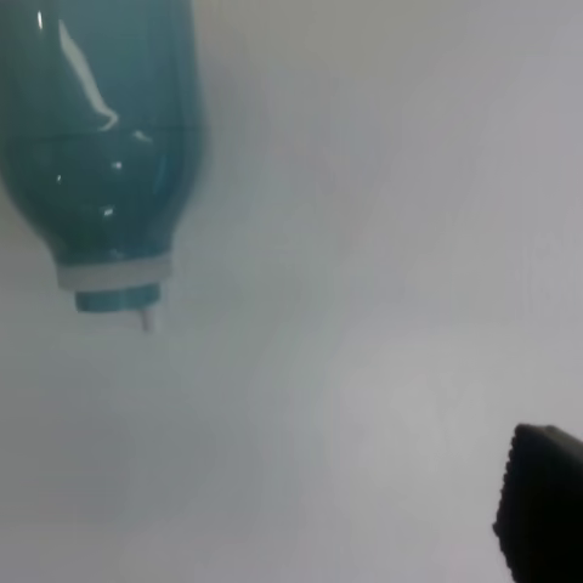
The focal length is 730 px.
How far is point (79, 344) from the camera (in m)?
0.276
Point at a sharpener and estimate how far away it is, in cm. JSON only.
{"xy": [98, 135], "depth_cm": 18.9}
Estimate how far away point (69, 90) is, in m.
0.186
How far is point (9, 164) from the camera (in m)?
0.199
